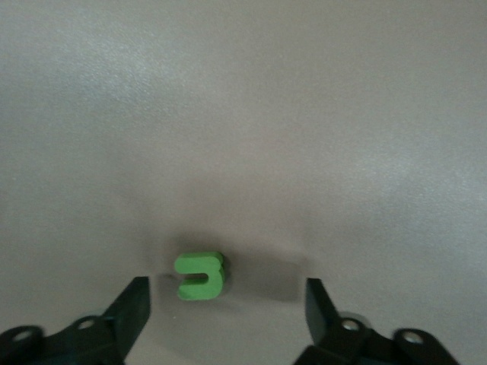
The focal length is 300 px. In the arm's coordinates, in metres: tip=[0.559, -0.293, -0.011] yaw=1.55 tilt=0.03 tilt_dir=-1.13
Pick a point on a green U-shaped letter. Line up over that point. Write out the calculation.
Green U-shaped letter: at (215, 281)
Going straight down, the gripper lands at: (227, 297)
Error right in the picture ≈ -0.005 m
Error up in the picture ≈ 0.014 m
Picture right, in the arm's axes = (cos(yaw), sin(yaw)) = (cos(1.55), sin(1.55)) = (0.021, 1.000)
Picture up, in the arm's axes = (-sin(yaw), cos(yaw)) = (-1.000, 0.021)
Move = error right × picture right + error up × picture up = -0.005 × (0.021, 1.000) + 0.014 × (-1.000, 0.021) = (-0.014, -0.005) m
Target = tip + move = (0.559, -0.293) + (-0.014, -0.005) = (0.545, -0.298) m
Distance to move = √((-0.014)² + (-0.005)²) = 0.015 m
Lined up before moving (within 0.02 m)? 0.015 < 0.02, so yes
